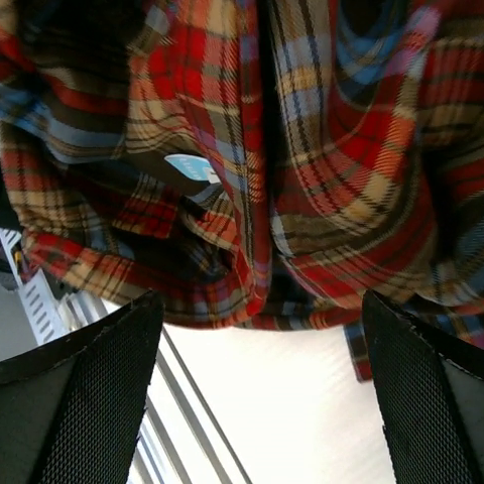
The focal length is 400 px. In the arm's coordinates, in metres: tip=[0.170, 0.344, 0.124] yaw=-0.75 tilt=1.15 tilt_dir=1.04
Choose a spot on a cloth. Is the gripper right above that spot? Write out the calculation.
Cloth: at (417, 206)
Where the gripper would land: (336, 312)
Offset right in the image ~ 0.058 m
Offset up in the image ~ 0.028 m
Image right, in the arm's axes = (cos(yaw), sin(yaw)) = (cos(-0.75), sin(-0.75)) = (0.732, -0.682)
Image up, in the arm's axes = (-sin(yaw), cos(yaw)) = (0.682, 0.732)
Move = offset right * image right + offset up * image up = 0.058 * (0.732, -0.682) + 0.028 * (0.682, 0.732) = (0.062, -0.019) m
Goal = tip + move = (0.170, 0.344) + (0.062, -0.019) = (0.232, 0.325) m
Length of the move = sqrt(0.062**2 + (-0.019)**2) = 0.065 m
Lined up (within 0.02 m)? 0.065 >= 0.02, so no
